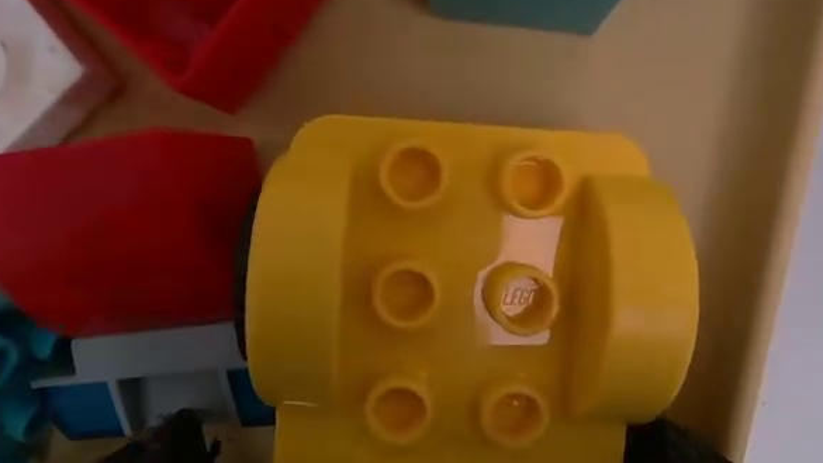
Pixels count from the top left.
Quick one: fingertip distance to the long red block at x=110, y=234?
0.058 m.
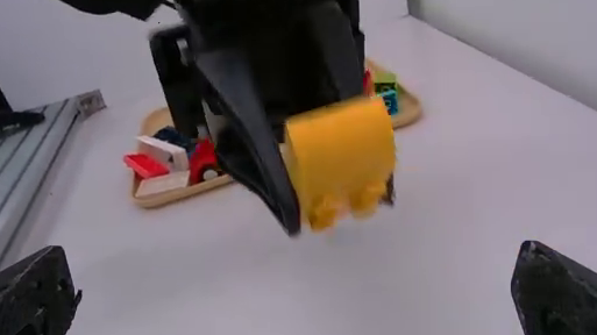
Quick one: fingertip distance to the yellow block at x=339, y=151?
0.046 m.
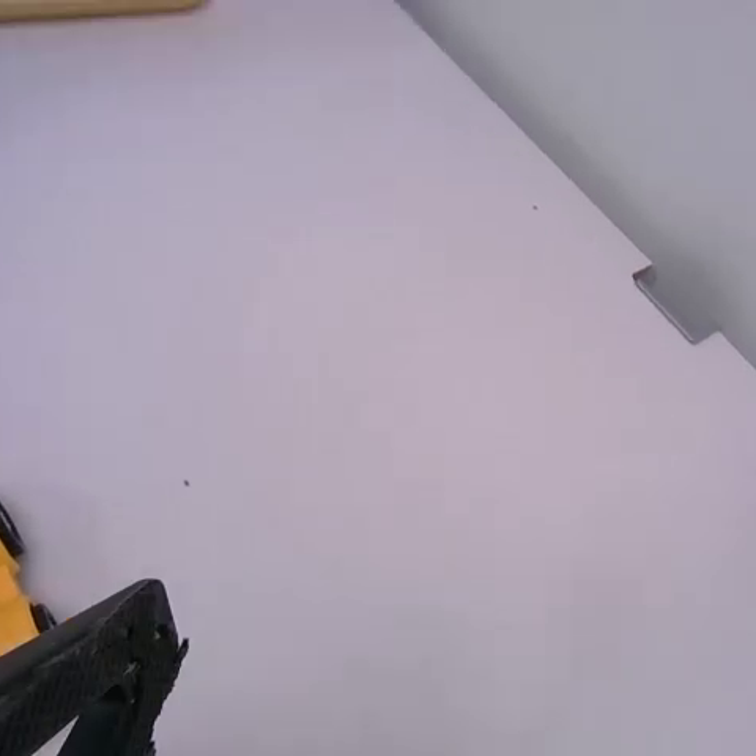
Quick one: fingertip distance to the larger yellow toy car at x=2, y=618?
0.184 m.
